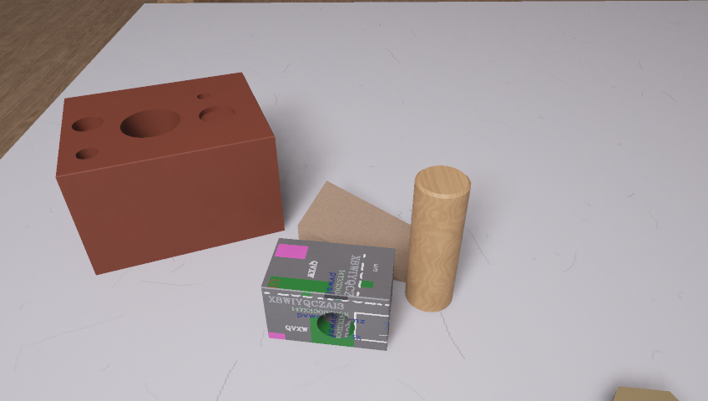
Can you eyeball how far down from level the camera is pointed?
37 deg
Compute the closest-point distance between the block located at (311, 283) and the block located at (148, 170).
5.1cm
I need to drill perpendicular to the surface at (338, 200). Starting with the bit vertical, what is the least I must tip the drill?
21 deg
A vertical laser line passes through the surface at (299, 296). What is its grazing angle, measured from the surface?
1 deg
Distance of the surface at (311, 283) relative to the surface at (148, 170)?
11.5cm
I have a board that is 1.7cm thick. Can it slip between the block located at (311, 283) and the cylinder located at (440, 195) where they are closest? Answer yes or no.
no
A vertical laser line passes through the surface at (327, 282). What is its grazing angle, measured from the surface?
90 deg
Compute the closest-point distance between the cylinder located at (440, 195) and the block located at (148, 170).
9.4cm
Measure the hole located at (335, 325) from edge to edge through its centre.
2.0cm
